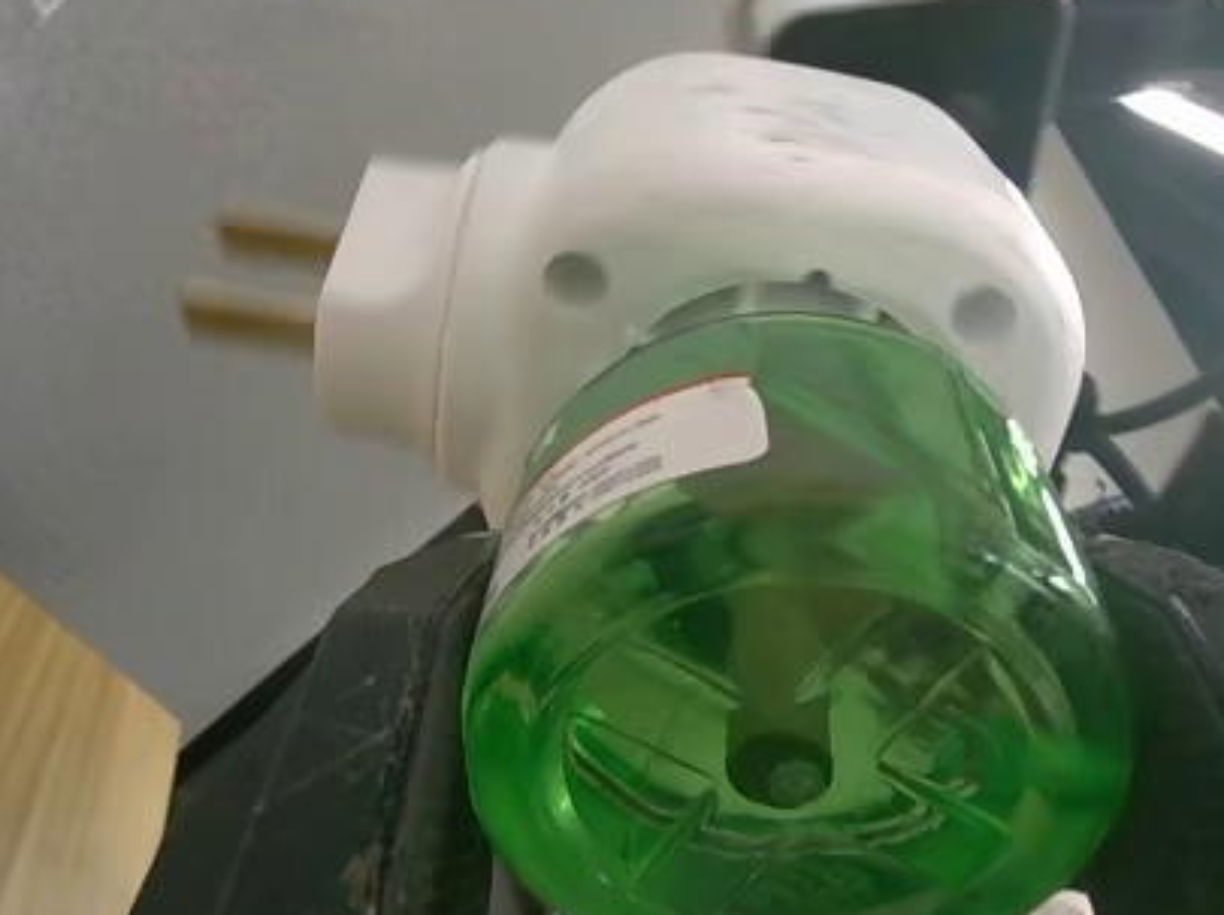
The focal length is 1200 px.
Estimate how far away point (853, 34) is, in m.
0.147
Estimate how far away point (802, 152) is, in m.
0.117
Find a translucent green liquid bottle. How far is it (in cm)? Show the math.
Pixel: (799, 723)
Opposite edges: (465, 725), (1088, 576)
Size in pixels = √((1088 - 465)² + (725 - 576)²) = 641 px
True size ≈ 4.0 cm
Distance = focal length × true size / size in pixels = 1200 × 4.0 / 641 = 7.5 cm
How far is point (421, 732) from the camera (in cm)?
7.0
